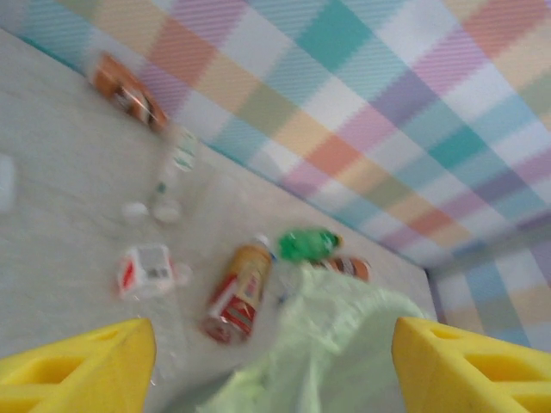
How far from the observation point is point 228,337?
1.493 feet

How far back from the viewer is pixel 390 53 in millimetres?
533

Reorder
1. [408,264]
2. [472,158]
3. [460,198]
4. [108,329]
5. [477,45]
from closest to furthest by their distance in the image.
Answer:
[108,329]
[477,45]
[472,158]
[460,198]
[408,264]

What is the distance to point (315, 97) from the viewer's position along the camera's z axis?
0.60 m

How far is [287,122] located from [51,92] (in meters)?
0.39

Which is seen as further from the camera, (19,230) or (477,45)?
(477,45)

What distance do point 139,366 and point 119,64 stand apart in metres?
0.56

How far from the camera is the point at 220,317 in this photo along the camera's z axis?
429 mm

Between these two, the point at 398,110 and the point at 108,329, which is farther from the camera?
the point at 398,110

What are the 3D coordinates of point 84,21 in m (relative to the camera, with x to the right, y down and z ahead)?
(-0.287, -0.287, 0.517)

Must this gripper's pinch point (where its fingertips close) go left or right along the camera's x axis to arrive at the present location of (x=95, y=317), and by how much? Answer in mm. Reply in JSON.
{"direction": "left", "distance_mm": 206}

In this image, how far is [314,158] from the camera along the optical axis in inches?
28.00

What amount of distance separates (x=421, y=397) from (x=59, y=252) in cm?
43.6

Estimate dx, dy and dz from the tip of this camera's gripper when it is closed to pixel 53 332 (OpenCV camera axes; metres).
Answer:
(-0.235, 0.100, 0.269)

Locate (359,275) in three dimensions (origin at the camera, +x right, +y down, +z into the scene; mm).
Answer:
(176, 135, 667)

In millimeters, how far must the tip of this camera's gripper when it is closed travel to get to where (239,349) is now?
436

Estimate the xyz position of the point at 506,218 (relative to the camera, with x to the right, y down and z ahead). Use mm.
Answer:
(591, 28, 838)

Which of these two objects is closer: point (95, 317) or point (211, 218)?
point (95, 317)

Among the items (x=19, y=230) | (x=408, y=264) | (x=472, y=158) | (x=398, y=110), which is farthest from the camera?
(x=408, y=264)

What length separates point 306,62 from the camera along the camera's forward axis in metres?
0.55

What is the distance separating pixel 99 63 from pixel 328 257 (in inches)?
20.42

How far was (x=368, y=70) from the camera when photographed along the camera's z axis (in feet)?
1.83

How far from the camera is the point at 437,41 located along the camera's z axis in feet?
1.69

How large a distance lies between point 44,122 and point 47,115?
0.047 feet

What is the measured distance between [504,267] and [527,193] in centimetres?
23.2

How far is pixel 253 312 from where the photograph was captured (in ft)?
1.51

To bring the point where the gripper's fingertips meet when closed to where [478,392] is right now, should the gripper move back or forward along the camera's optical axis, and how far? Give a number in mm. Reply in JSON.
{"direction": "back", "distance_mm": 36}
